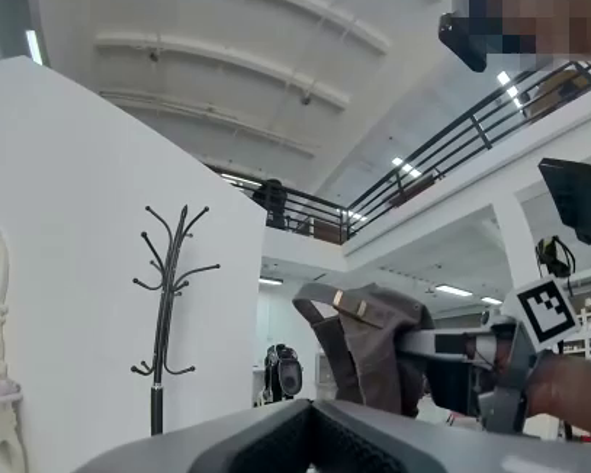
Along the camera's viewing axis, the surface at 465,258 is 3.2m out.
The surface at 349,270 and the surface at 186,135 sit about 5.5m from each other.
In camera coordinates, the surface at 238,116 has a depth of 5.2m.
